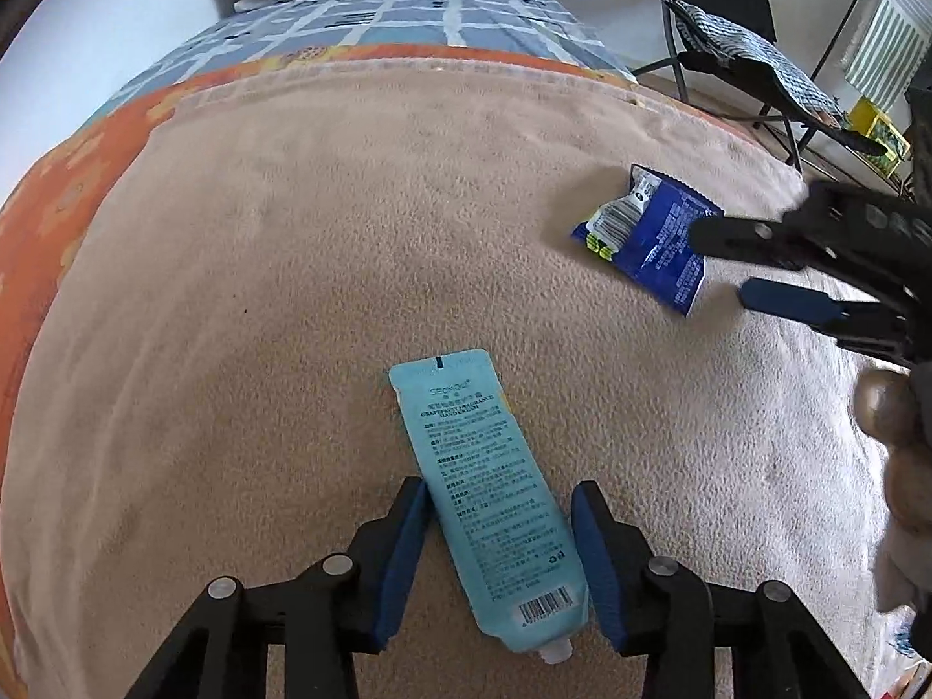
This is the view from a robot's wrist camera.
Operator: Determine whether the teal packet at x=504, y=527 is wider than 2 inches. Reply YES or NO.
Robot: NO
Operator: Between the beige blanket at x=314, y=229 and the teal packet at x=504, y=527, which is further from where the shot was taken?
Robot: The beige blanket
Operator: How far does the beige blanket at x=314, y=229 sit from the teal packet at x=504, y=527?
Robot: 14.8 centimeters
